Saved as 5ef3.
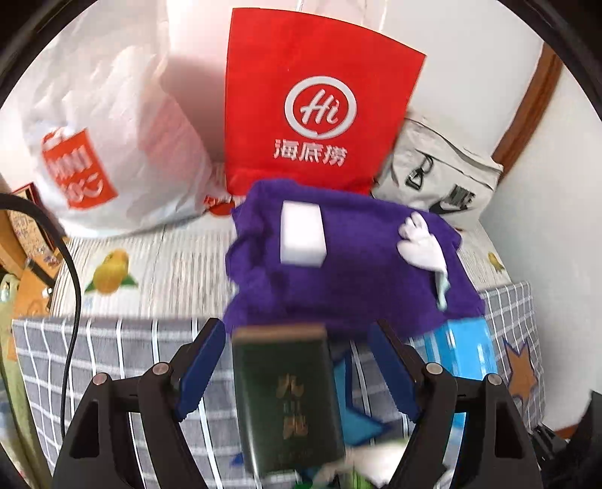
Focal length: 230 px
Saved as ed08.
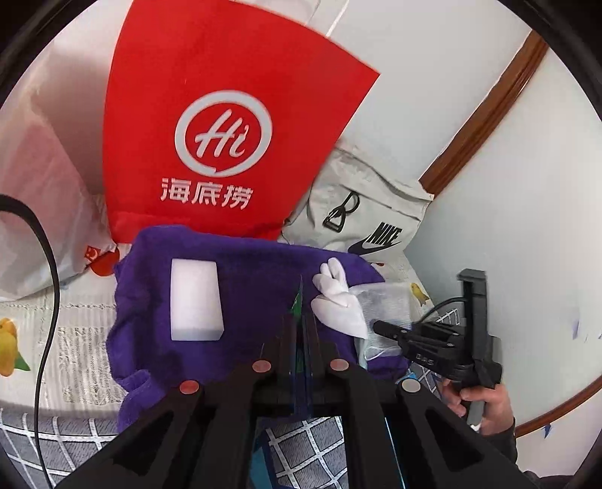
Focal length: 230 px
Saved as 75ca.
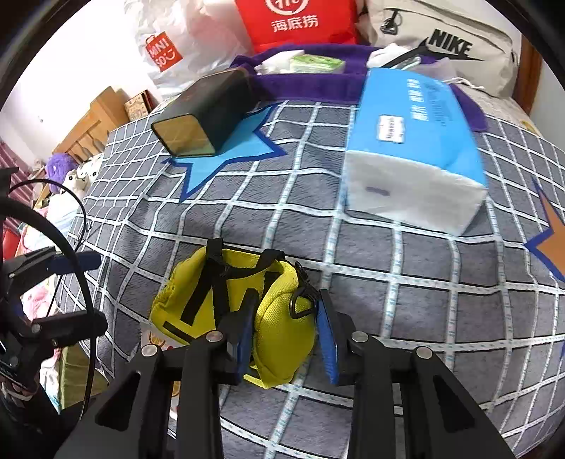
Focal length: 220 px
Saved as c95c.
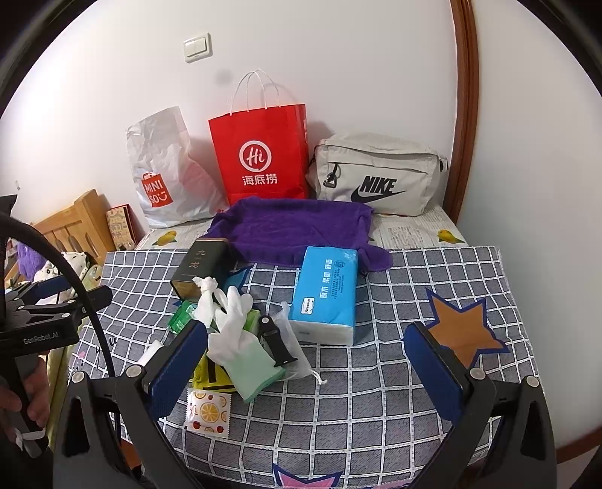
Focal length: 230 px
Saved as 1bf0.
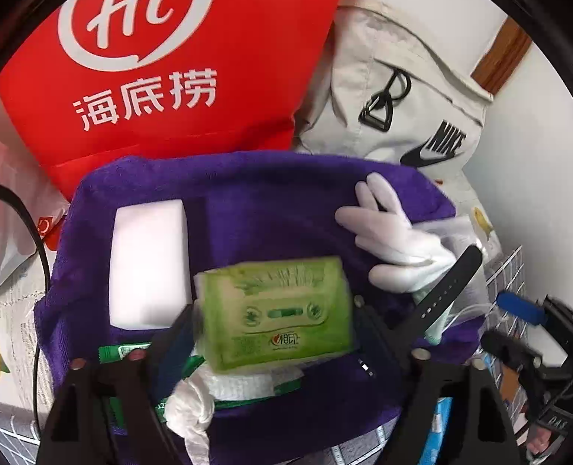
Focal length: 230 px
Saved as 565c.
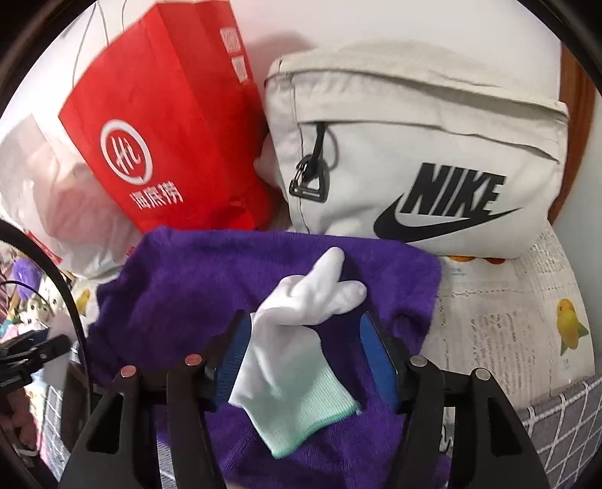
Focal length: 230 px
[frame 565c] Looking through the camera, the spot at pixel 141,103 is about 13 centimetres away.
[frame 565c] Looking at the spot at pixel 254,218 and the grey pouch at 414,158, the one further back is the spot at pixel 254,218.
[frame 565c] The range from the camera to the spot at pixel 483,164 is 13 centimetres.
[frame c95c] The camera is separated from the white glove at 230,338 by 26 centimetres.
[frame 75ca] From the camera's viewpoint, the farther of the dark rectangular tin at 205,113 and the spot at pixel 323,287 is the dark rectangular tin at 205,113.
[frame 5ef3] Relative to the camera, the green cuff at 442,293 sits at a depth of 27 centimetres.
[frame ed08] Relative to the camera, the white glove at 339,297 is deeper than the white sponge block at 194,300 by 7 centimetres.
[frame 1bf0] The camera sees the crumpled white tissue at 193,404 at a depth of 8 centimetres.
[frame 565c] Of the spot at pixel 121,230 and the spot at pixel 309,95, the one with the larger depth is the spot at pixel 121,230.
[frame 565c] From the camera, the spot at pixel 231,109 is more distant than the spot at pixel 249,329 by 6 centimetres.
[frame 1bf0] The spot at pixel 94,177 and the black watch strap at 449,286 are 28 centimetres apart.
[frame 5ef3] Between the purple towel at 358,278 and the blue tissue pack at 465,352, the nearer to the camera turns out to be the blue tissue pack.
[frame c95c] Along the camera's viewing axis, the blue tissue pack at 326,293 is 32 centimetres out.
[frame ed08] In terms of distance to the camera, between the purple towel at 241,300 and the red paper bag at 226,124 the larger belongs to the purple towel.
